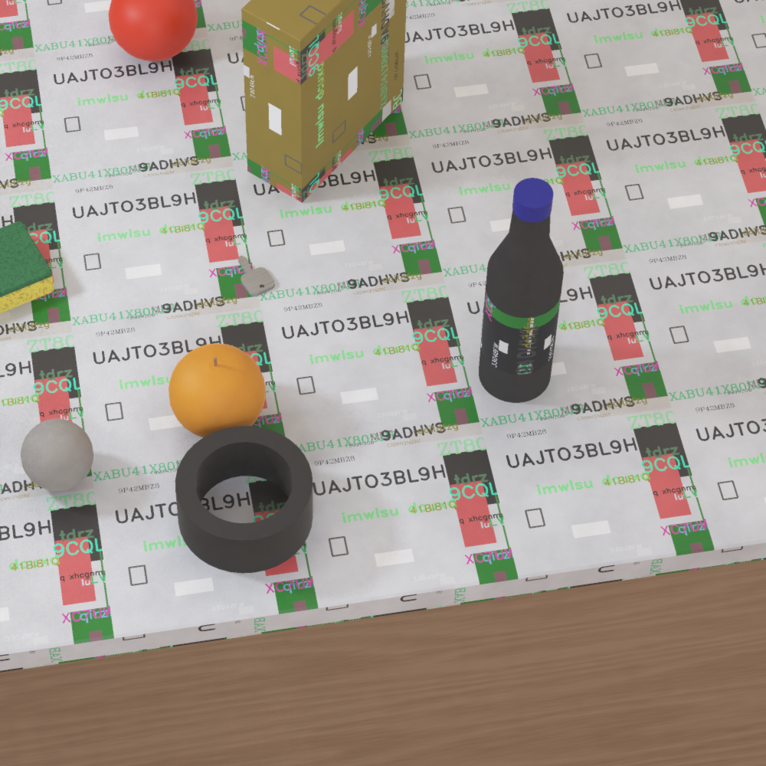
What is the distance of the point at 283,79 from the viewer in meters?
2.054

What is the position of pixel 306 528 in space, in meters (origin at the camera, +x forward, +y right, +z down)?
(1.953, -0.060, 0.115)

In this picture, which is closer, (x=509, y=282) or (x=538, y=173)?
(x=509, y=282)

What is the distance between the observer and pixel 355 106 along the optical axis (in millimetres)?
2156

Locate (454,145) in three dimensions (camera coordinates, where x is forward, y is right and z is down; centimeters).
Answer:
(221.0, 6.4, -21.1)

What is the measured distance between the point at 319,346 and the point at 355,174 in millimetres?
192

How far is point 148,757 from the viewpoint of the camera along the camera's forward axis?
279.4 cm

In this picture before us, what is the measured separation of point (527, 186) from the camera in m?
1.880

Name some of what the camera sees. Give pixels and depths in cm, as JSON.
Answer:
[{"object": "bottle", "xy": [522, 300], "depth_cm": 193.5}]

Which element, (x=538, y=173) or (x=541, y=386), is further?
(x=538, y=173)

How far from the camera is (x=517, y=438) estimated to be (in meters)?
2.025

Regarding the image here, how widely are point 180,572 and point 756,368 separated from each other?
51.2 centimetres

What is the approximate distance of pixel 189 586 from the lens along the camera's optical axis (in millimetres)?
1937

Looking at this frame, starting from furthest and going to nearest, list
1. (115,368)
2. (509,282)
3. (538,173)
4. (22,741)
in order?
(22,741) → (538,173) → (115,368) → (509,282)

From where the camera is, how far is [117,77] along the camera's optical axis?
2249 mm

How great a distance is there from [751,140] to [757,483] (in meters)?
0.369

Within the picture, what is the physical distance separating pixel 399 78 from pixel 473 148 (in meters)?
0.090

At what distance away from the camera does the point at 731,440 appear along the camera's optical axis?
6.652ft
